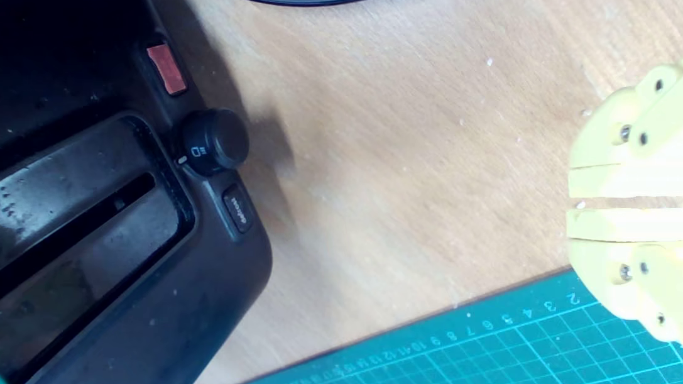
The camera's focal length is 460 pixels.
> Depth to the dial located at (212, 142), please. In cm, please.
approximately 24.0cm
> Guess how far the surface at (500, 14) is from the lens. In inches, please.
approximately 8.9in
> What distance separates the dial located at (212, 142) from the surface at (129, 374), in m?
approximately 0.116m
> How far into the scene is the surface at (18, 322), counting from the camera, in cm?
approximately 15.8cm
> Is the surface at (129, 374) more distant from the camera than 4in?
yes
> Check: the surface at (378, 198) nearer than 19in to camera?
yes
